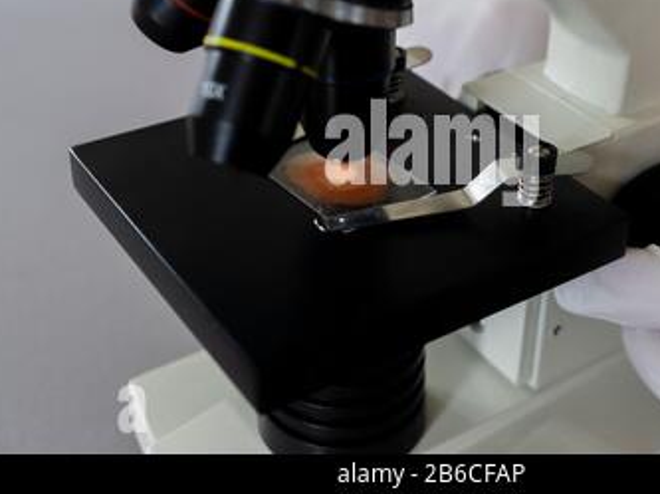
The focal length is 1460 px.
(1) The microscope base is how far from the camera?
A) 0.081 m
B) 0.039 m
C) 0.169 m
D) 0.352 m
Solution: D
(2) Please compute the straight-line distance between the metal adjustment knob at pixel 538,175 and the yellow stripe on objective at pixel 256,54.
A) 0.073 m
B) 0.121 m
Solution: A
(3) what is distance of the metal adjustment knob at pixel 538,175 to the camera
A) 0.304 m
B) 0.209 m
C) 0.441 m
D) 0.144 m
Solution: A
